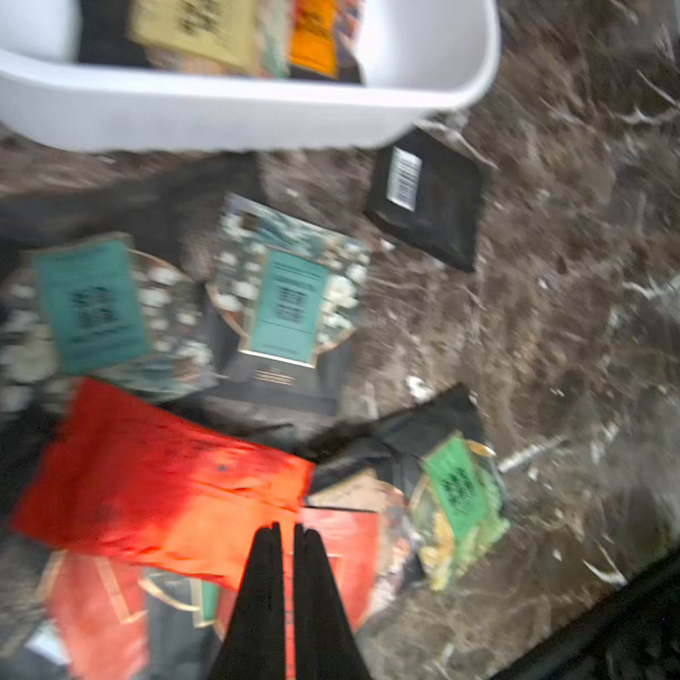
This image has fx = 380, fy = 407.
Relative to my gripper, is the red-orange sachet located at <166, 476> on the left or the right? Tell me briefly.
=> Left!
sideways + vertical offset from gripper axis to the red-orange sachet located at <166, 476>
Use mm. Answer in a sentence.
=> It's 51 millimeters left and 25 millimeters down in the gripper's frame.
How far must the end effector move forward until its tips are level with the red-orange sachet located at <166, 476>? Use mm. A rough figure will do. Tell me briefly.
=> 45 millimeters or so.
